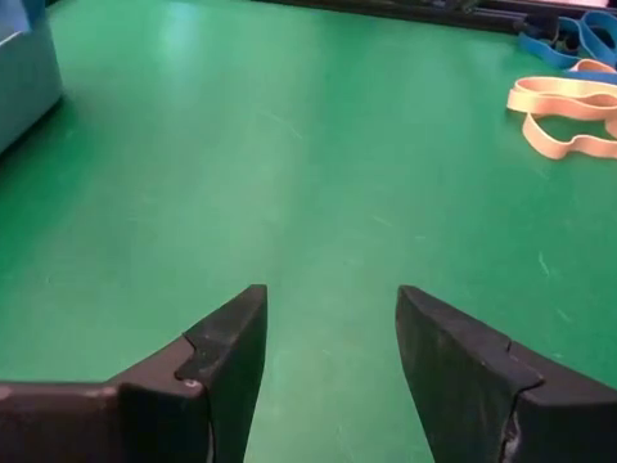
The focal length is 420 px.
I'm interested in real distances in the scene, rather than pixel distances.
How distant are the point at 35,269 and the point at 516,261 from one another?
298 millimetres

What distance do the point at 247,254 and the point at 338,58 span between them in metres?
0.278

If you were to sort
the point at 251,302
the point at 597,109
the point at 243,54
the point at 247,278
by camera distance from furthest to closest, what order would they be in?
1. the point at 243,54
2. the point at 597,109
3. the point at 247,278
4. the point at 251,302

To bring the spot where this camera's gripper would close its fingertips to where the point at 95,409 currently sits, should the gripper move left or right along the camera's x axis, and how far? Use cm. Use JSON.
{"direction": "left", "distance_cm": 2.1}

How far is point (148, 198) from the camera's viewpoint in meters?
0.286

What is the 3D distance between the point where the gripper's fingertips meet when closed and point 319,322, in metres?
0.125

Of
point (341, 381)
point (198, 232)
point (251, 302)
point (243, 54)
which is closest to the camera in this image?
point (251, 302)

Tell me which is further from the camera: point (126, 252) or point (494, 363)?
point (126, 252)

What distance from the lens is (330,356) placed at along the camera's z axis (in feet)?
0.715

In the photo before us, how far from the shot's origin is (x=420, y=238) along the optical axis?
27.9cm

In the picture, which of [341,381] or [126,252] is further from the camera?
[126,252]

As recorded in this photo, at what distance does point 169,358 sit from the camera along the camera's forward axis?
0.212 feet

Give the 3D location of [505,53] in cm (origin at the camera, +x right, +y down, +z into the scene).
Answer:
(21.8, -19.7, 47.4)

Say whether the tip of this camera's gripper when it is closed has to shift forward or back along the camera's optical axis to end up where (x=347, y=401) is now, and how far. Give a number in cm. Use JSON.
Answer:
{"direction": "forward", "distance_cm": 9.3}

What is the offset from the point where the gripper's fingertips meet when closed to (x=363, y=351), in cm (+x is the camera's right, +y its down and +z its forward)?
(2.5, 4.3, 11.2)

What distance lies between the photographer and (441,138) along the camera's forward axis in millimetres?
358

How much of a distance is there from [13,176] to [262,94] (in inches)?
8.52

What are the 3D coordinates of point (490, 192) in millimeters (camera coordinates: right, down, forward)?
(134, -29, 315)

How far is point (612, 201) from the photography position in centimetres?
31.9

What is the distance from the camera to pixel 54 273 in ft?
0.783

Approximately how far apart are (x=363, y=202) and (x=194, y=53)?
26.8 cm

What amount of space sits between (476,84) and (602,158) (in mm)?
134

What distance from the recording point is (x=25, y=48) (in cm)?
29.7

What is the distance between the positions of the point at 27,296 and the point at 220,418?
0.715 feet

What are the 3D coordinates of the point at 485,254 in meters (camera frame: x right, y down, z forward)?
(0.113, 0.015, 0.274)

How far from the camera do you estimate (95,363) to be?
0.670 ft

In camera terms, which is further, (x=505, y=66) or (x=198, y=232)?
(x=505, y=66)
